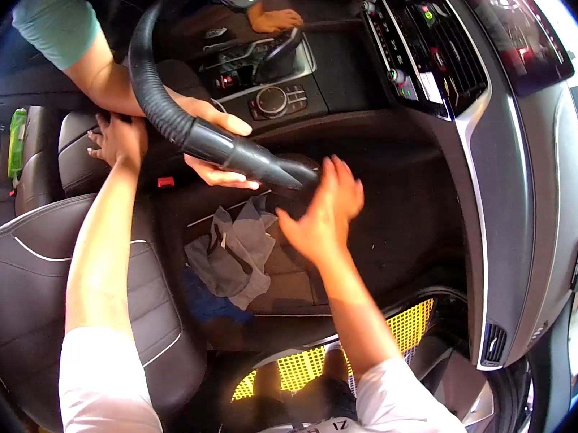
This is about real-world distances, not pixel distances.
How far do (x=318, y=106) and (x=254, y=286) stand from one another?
433 mm

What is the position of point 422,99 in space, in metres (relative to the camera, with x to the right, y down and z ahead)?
(0.208, -0.180, 0.266)

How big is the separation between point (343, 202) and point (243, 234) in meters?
0.259

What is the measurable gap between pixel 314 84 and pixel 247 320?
60.2 centimetres

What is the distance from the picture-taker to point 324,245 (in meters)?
0.318

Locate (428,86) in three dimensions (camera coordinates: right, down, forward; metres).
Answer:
(0.213, -0.197, 0.247)

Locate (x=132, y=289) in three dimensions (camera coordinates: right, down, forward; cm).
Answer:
(-36.3, 17.2, 40.4)

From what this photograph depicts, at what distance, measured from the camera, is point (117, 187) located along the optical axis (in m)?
0.245

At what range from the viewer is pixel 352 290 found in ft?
1.019

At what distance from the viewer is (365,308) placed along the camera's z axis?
30.6cm

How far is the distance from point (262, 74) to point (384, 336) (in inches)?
20.41

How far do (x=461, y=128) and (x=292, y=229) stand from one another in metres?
0.300

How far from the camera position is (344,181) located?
0.317 metres

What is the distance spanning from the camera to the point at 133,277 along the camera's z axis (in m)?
0.409

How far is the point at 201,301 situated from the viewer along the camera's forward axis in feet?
1.766

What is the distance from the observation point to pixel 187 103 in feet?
0.804

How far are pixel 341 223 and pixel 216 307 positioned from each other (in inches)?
16.45

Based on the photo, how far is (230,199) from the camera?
0.537 metres
